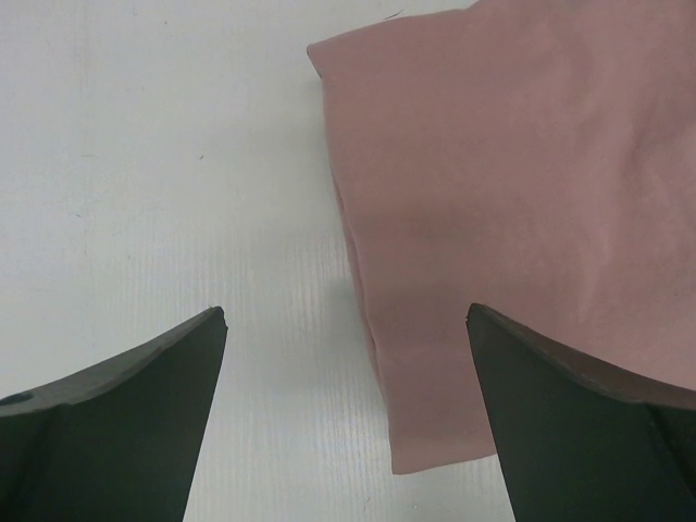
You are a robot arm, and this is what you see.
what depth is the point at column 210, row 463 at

Somewhere near 28.0 centimetres.

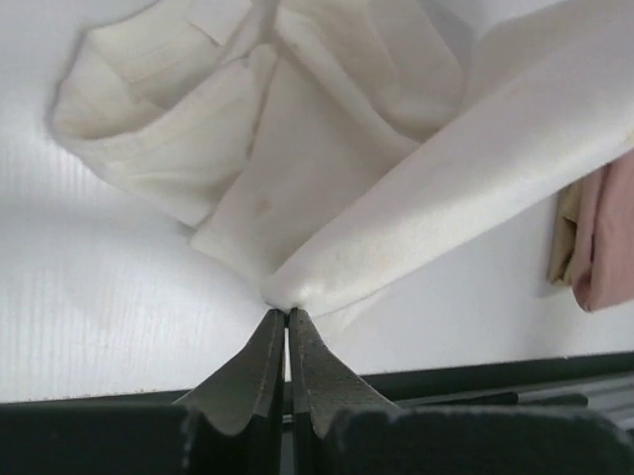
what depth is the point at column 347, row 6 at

Somewhere near 30.5 centimetres.

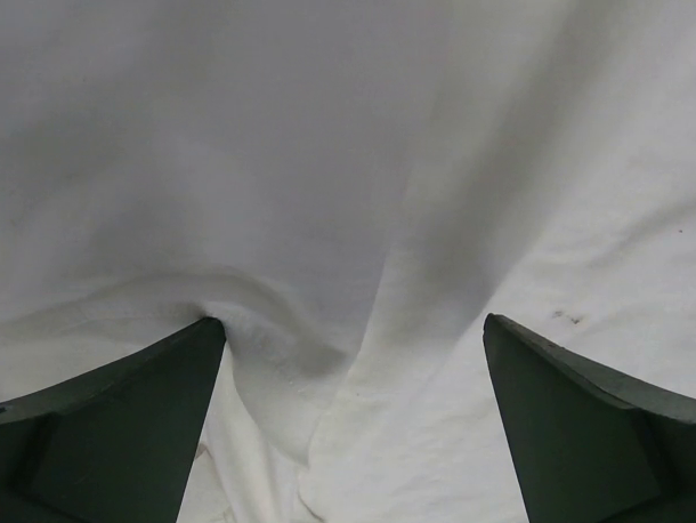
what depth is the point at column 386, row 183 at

Somewhere near 12.6 centimetres.

